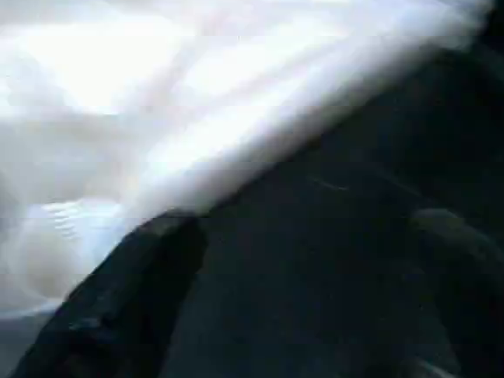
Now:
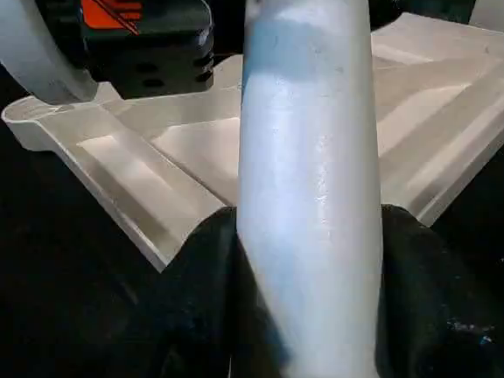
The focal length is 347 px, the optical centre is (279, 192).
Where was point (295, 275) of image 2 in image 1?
out of view
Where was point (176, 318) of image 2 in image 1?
on the gripper
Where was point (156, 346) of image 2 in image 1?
on the gripper
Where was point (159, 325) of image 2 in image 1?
on the gripper
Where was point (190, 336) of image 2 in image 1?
on the gripper
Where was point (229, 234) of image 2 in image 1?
on the gripper
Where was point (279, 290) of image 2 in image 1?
out of view
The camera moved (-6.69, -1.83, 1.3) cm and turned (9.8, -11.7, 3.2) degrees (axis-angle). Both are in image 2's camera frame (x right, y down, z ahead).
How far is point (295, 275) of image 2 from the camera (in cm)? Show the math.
In image 1: out of view, so can't triangulate
Depth ~ 8.1 cm
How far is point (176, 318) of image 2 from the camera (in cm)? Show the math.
In image 1: it moves with the camera, so can't triangulate
Depth ~ 6.3 cm
